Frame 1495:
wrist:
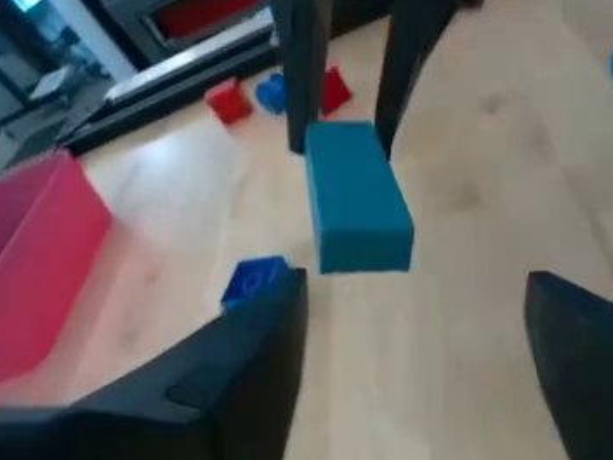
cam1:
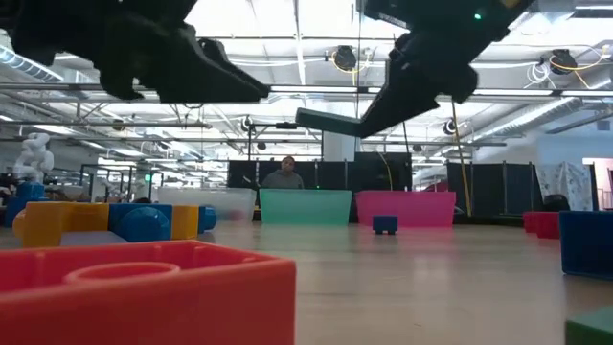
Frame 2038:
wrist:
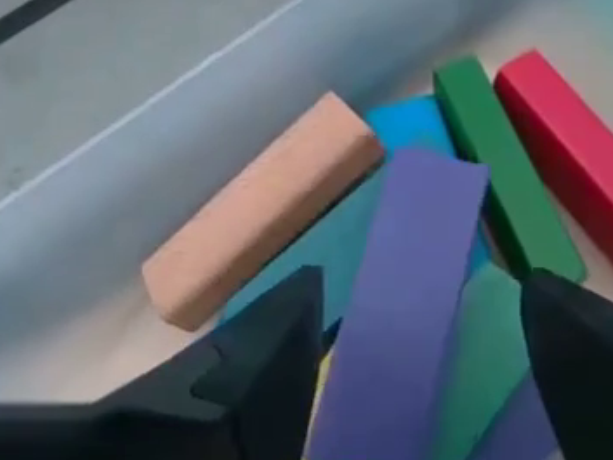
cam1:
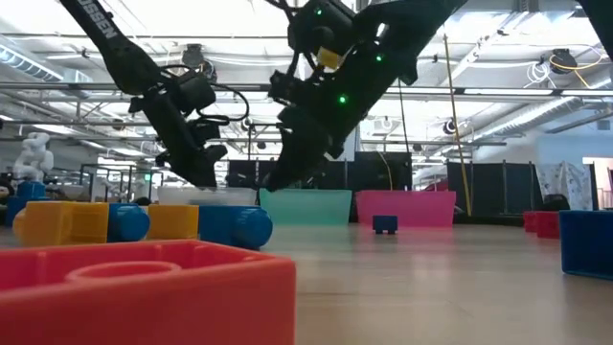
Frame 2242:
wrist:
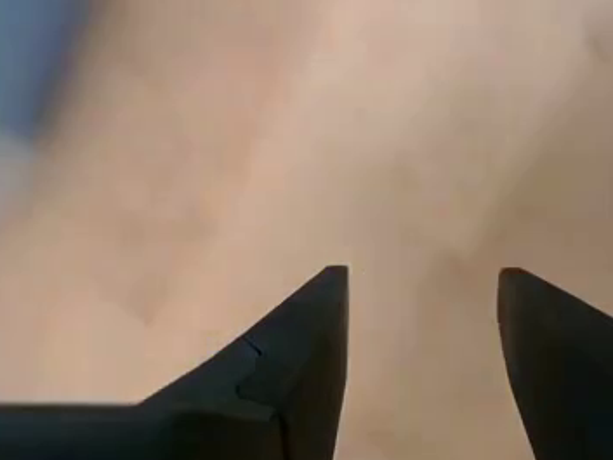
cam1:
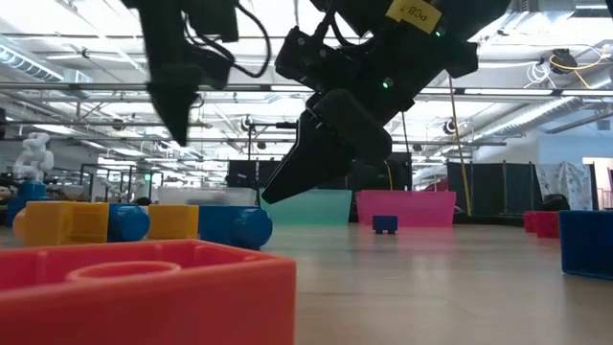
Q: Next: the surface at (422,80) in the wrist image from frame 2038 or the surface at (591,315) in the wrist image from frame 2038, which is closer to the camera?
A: the surface at (591,315) in the wrist image from frame 2038
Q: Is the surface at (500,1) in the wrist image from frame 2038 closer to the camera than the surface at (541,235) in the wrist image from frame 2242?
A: yes
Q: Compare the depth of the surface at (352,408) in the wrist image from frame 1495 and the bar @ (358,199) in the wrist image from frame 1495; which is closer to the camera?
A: the bar @ (358,199) in the wrist image from frame 1495
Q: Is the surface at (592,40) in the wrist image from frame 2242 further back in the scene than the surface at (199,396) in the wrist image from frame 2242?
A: yes
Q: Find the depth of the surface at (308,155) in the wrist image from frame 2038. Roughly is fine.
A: 16 cm
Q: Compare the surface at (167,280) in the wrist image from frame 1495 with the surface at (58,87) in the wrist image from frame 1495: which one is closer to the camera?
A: the surface at (167,280) in the wrist image from frame 1495
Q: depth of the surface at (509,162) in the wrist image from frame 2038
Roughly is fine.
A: 15 cm
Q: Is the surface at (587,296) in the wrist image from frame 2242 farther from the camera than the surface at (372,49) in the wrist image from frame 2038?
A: yes
